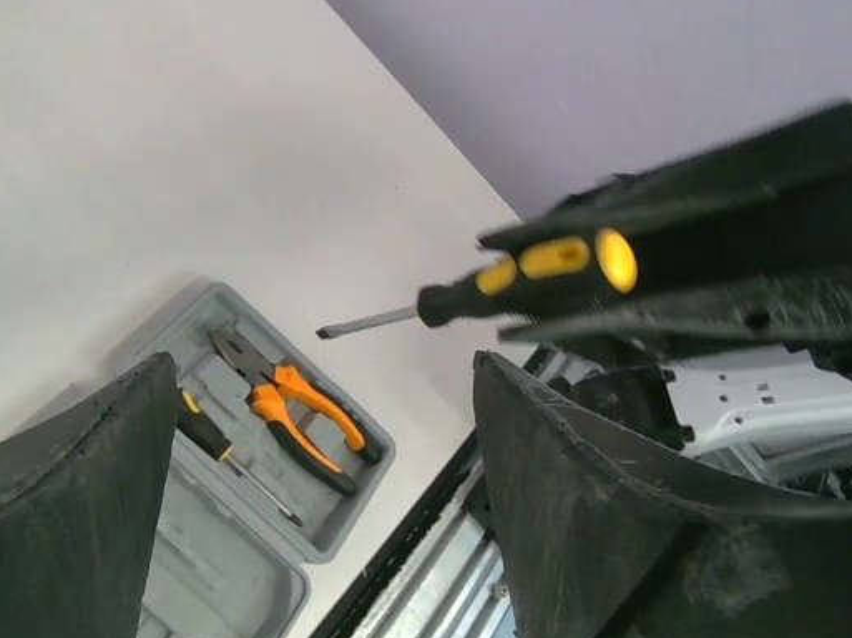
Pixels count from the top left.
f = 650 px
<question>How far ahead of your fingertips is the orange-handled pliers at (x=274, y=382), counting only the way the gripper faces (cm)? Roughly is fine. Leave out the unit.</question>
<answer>18</answer>
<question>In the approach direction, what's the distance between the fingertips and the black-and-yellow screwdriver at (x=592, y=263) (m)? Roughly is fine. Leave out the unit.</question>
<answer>0.05</answer>
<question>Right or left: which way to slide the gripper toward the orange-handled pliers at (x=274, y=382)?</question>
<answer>left</answer>
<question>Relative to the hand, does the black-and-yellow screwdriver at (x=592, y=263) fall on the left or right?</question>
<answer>right</answer>
